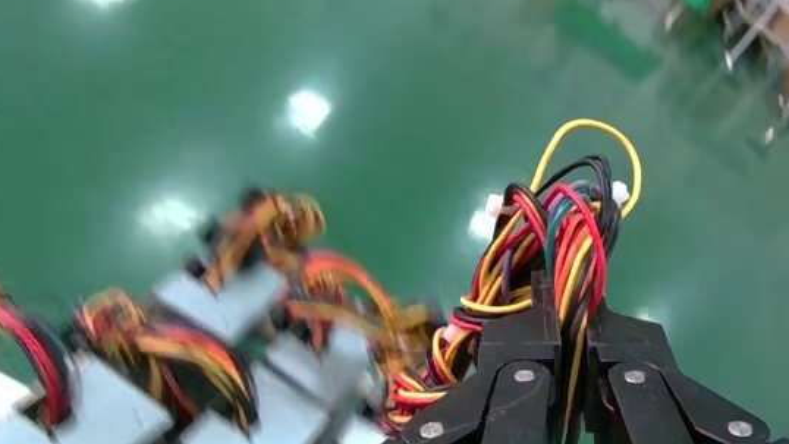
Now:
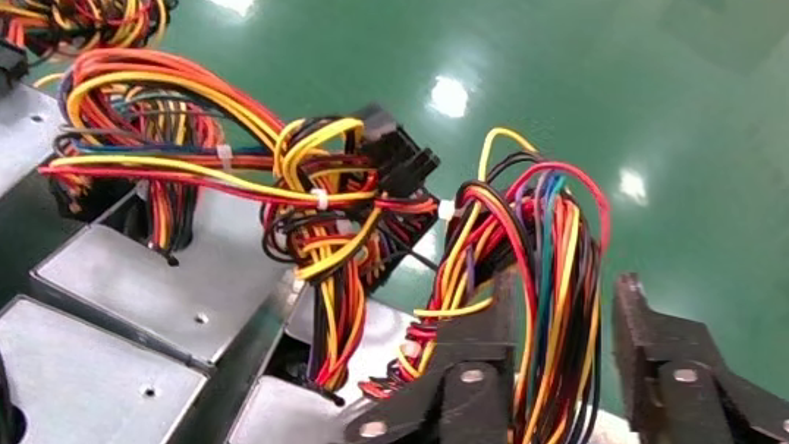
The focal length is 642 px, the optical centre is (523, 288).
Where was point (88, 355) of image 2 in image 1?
[284, 396]
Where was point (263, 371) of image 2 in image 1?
[356, 416]
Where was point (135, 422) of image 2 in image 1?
[301, 429]
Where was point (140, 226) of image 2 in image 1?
[307, 339]
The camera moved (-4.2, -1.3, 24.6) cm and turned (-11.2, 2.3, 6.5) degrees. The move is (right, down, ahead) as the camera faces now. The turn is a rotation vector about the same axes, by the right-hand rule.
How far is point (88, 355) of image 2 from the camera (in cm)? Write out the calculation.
In image 1: (284, 396)
Lens distortion: small
With the camera's turn undone = (284, 396) rotated by (11.2, -2.3, -6.5) degrees = (265, 298)
Parallax in x = 265 − 88 = 177 px
Pixels from centre = 265 − 523 = -258 px
Depth = (focal length × move right − pixels from centre × move ahead) ÷ parallax = (642 × (-4.2) − (-258) × 24.6) ÷ 177 = (-2696.4 − (-6346.8)) ÷ 177 = 3650.4 ÷ 177 = 20.6 cm
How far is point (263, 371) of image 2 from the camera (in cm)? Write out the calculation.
In image 1: (356, 416)
Lens distortion: small
With the camera's turn undone = (356, 416) rotated by (11.2, -2.3, -6.5) degrees = (341, 309)
Parallax in x = 341 − 263 = 78 px
Pixels from centre = 341 − 523 = -182 px
Depth = (focal length × move right − pixels from centre × move ahead) ÷ parallax = (642 × (-4.2) − (-182) × 24.6) ÷ 78 = (-2696.4 − (-4477.2)) ÷ 78 = 1780.8 ÷ 78 = 22.8 cm
